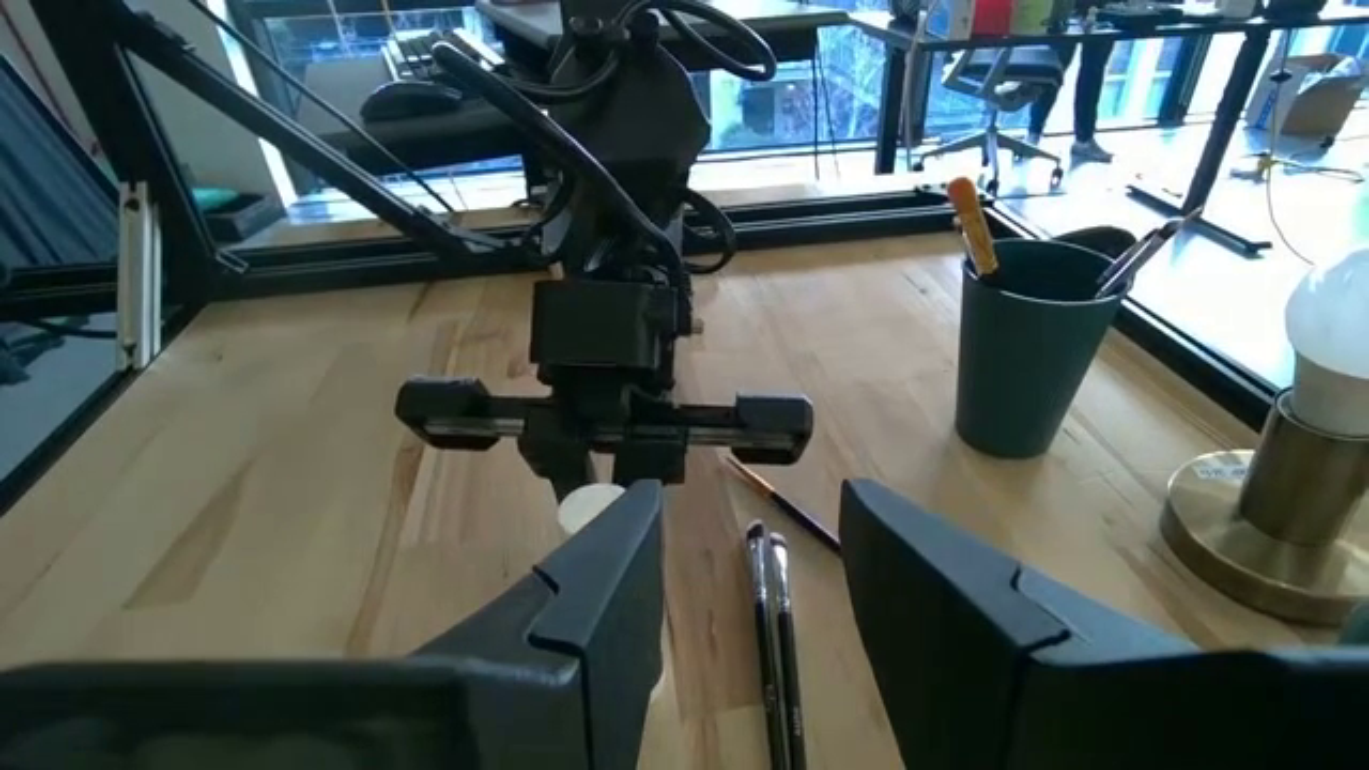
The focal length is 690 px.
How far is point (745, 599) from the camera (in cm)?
32.3
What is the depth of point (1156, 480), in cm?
37.9
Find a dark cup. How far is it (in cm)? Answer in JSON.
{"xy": [1034, 317], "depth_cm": 33.8}
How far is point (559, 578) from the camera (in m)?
0.071
